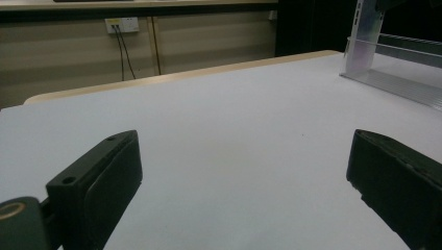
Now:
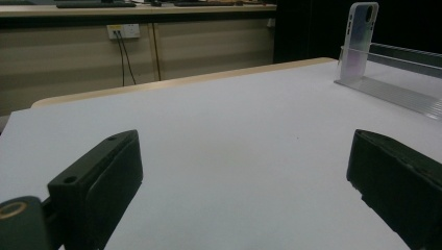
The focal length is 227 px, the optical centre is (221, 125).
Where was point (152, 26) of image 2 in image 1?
[151, 20]
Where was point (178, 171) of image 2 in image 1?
[177, 171]
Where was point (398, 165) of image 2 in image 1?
on the gripper
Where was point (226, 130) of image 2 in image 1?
[228, 127]
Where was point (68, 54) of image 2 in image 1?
[66, 49]
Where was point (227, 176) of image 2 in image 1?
[229, 176]
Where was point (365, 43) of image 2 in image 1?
[373, 33]
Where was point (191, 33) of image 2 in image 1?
[191, 27]
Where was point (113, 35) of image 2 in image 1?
[111, 30]
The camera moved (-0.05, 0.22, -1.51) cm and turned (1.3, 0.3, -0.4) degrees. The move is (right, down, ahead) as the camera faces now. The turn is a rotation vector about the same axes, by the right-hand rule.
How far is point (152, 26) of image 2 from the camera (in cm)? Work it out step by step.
Same point in image 1: (151, 20)
Lens distortion: small
With the camera's turn undone = (151, 20) rotated by (-1.3, -0.3, 0.4) degrees = (151, 26)
Shift in x = 151 - 152 = -1 px, too small to triangulate
Estimated depth ~ 136.8 cm
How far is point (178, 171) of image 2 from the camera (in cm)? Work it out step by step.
Same point in image 1: (177, 171)
Lens distortion: small
With the camera's turn undone = (177, 171) rotated by (-1.3, -0.3, 0.4) degrees = (175, 176)
Shift in y = 176 - 171 = 5 px, too small to triangulate
Estimated depth ~ 23.9 cm
